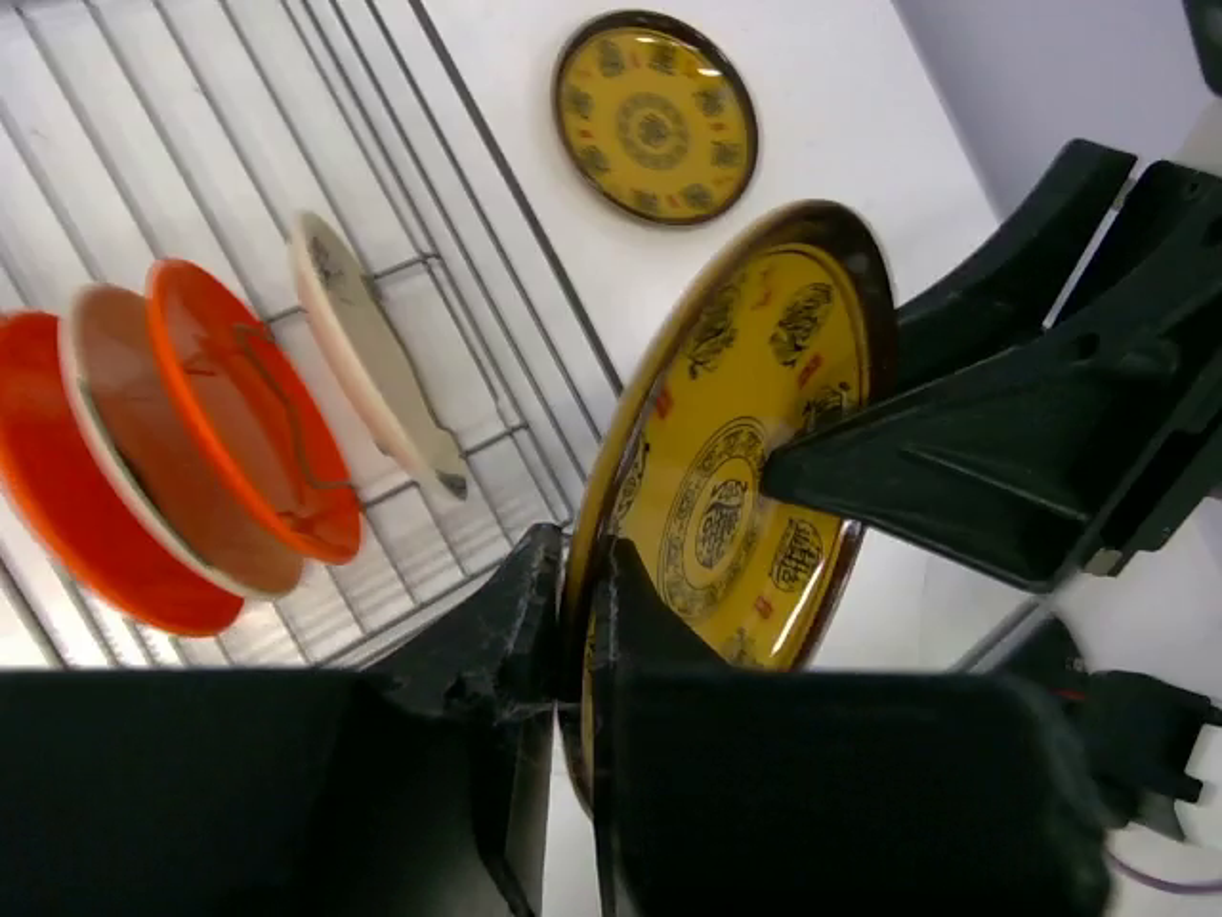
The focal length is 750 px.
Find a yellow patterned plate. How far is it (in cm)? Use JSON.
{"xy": [655, 115], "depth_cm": 50.3}
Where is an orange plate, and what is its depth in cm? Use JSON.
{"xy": [239, 396], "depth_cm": 33.5}
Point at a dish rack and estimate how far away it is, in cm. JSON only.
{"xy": [172, 125], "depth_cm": 40.2}
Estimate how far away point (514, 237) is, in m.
0.47
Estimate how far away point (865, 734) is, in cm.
3.2
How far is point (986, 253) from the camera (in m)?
0.21
